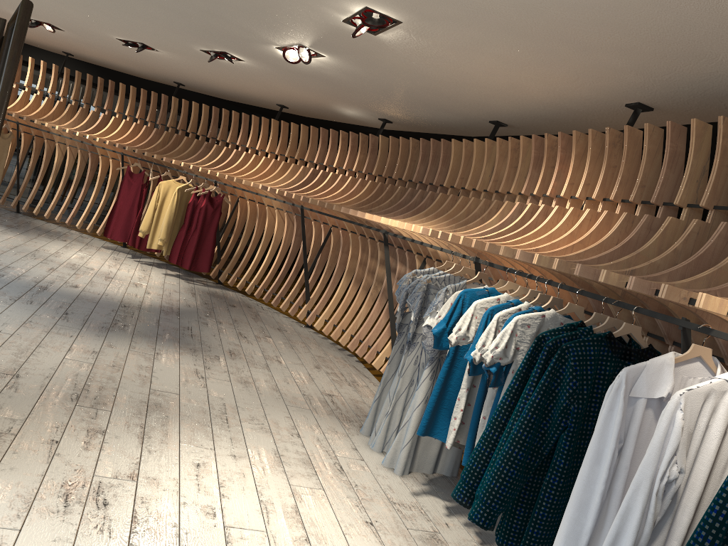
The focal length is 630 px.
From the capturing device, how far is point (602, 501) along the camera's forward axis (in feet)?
7.46

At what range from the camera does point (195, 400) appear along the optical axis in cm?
420

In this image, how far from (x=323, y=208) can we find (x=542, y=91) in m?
3.51

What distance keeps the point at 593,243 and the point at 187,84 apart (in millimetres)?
7855

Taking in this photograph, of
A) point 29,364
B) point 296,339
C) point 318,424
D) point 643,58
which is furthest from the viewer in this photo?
point 296,339

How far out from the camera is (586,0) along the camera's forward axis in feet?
9.94

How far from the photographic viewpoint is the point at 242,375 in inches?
200

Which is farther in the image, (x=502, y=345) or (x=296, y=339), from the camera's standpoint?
(x=296, y=339)

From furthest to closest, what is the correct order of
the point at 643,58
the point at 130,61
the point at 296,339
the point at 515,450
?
the point at 130,61 → the point at 296,339 → the point at 643,58 → the point at 515,450

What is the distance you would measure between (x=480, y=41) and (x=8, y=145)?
863 centimetres

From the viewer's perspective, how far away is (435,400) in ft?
11.8

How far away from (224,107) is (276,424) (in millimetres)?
8932

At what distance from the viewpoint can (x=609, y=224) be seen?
402 cm

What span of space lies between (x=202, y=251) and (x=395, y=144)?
3150 millimetres

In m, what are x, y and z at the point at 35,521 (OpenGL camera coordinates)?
(-1.26, -0.99, -2.41)

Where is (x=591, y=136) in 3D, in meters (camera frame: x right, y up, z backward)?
(1.55, 0.86, -4.31)

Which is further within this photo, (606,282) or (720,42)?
(720,42)

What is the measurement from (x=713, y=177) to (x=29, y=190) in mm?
11719

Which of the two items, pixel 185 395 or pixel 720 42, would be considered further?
pixel 185 395

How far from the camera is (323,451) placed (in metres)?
3.96

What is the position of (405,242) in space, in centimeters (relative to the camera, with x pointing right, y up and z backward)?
(43, 21, -647)

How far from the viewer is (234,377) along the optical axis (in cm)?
497

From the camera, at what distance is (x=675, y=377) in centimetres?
236
